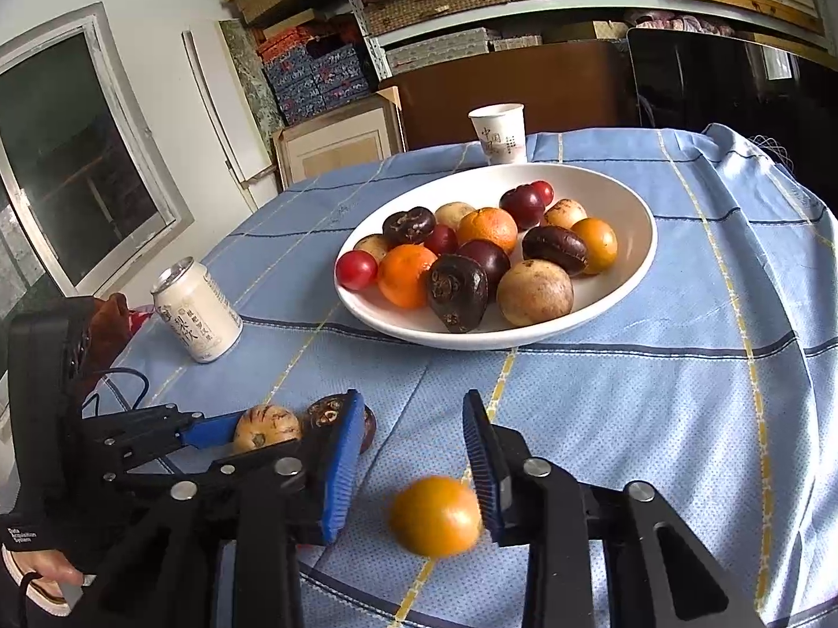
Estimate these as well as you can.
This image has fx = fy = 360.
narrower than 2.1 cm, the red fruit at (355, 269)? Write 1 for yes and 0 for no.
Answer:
0
